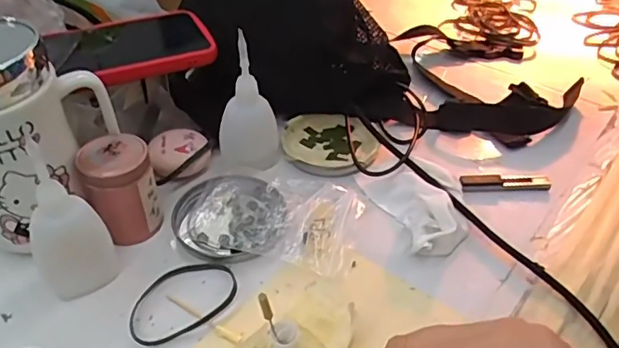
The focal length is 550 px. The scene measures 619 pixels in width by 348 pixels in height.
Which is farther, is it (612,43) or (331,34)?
(612,43)

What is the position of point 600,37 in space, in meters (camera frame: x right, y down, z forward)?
(0.318, -0.149, 0.600)

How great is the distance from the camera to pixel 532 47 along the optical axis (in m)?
0.578

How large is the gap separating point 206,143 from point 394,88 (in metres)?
0.173

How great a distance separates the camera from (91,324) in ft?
1.086

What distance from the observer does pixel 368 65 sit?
48.1 centimetres

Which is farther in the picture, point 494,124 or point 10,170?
point 494,124

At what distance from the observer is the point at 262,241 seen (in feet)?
1.222

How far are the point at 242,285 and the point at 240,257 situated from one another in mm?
21

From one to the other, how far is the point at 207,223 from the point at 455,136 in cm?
22.4

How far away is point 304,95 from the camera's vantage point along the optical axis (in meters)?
0.484

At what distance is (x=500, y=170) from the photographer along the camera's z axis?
439mm

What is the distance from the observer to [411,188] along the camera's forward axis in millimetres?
403

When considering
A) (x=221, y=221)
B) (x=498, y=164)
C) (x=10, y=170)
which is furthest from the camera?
(x=498, y=164)

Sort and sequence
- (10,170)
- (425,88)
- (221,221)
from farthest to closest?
(425,88) > (221,221) > (10,170)

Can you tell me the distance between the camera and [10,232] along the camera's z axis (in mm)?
349

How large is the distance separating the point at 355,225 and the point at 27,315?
0.718 feet

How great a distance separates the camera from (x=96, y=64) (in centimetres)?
59.9

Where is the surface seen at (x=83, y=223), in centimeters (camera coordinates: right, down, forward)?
(-13.4, 2.9, 32.4)

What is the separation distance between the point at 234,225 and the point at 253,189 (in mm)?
39

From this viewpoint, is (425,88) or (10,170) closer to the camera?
(10,170)

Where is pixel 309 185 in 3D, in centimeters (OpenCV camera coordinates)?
(0.0, 0.9, 40.6)

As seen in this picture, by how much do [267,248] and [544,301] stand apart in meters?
0.179
